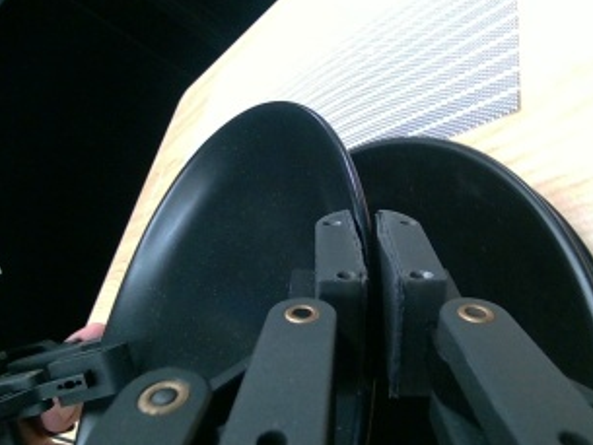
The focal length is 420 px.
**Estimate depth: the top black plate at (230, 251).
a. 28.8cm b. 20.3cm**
b.

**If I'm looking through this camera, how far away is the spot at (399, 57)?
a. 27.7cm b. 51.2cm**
a.

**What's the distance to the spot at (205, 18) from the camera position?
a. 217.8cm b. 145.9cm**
b.

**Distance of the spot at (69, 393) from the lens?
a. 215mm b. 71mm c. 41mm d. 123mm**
a.

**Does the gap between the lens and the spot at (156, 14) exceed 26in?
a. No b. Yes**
b.

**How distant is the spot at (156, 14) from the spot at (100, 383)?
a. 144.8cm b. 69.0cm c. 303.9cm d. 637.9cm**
a.

